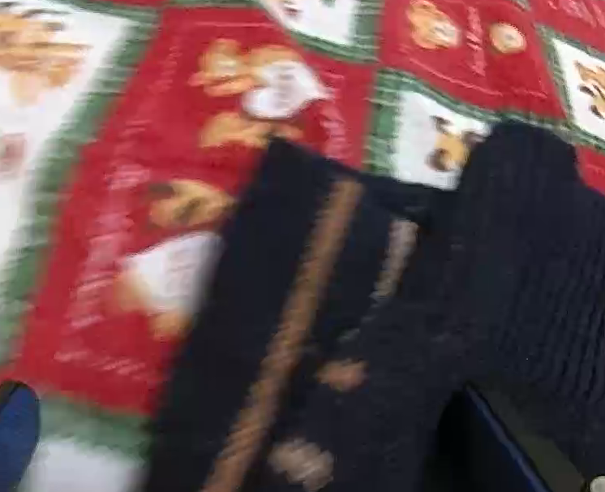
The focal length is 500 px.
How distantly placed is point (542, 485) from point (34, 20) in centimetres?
22.1

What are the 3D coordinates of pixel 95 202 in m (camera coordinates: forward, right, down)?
(0.136, -0.060, -0.013)

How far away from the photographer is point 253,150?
158 mm

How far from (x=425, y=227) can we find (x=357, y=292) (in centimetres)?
2.6

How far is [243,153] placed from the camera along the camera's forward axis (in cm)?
15.7

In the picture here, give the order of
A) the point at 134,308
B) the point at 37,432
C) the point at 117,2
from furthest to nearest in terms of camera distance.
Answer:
the point at 117,2 → the point at 134,308 → the point at 37,432

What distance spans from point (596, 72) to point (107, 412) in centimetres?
29.2

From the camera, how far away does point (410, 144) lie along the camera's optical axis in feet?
0.589

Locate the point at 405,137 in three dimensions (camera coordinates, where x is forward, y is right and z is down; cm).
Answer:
(18.1, 3.9, -4.0)

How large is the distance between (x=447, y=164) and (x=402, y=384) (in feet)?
0.332

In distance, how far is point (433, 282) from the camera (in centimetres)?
11.6

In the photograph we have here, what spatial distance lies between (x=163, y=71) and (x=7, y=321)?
10.4 centimetres

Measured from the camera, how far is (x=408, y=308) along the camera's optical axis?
113 mm

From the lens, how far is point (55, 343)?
0.374 feet

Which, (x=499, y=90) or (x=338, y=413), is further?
(x=499, y=90)

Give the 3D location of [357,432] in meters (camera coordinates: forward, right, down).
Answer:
(0.099, 0.012, 0.039)

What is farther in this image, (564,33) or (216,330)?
(564,33)

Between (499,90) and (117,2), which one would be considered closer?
(117,2)

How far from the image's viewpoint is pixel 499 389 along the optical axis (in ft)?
0.357

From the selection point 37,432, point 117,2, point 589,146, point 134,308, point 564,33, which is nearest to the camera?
point 37,432

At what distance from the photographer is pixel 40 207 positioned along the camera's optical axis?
13.0cm

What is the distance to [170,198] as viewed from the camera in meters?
0.143
